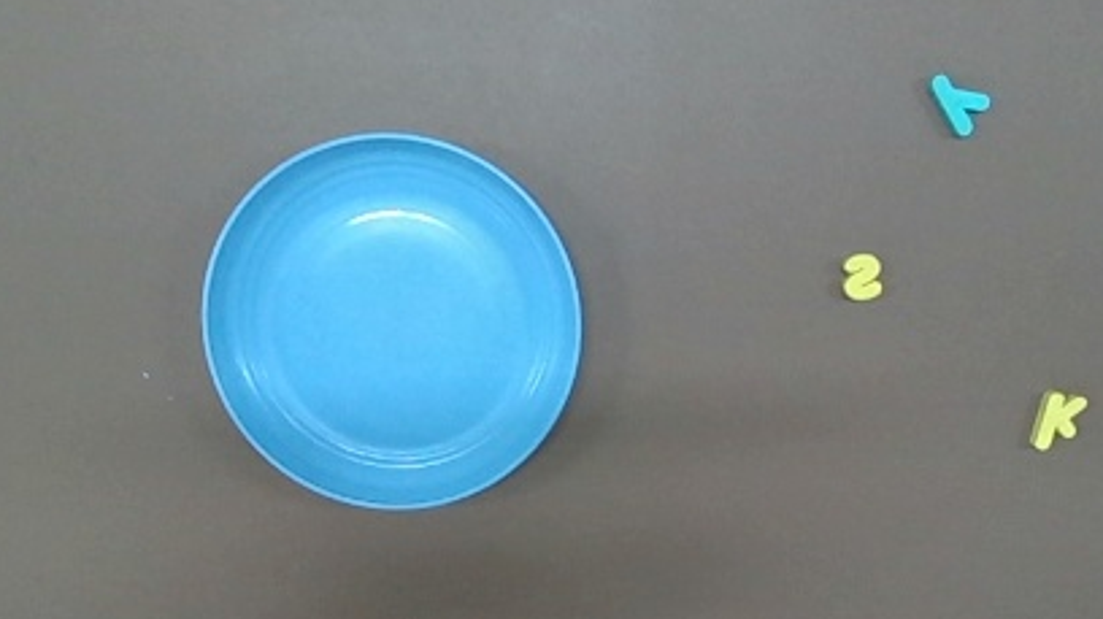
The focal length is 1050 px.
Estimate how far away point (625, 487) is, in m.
0.594
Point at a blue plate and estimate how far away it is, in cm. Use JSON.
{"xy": [393, 301], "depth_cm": 56.1}
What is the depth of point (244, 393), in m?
0.561
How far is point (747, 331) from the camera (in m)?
0.574
